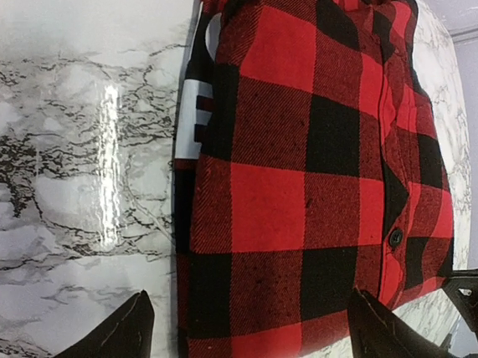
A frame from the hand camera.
To keep the button at x=396, y=237 from colliding with the flannel, which sideways direction in the image should it not be moved, left or right?
A: left B: right
Answer: A
Put a dot at the midpoint of the button at x=396, y=237 and the flannel: is the flannel to the dot's right or left?
A: left B: right
Answer: A
